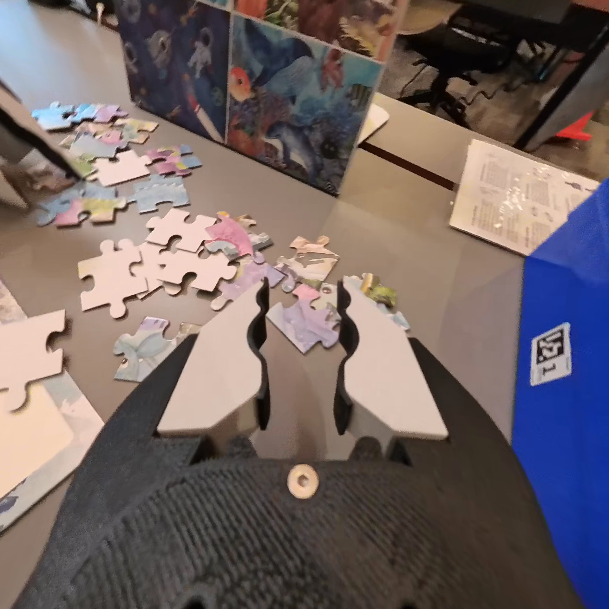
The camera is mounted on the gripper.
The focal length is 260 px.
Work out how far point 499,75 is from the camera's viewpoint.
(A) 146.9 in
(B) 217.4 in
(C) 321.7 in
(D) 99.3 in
D

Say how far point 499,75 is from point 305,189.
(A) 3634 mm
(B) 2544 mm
A

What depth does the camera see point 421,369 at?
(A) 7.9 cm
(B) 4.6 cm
A

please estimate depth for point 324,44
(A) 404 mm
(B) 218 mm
B

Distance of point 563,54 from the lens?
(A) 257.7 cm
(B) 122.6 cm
A

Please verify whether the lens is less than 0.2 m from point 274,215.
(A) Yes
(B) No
B

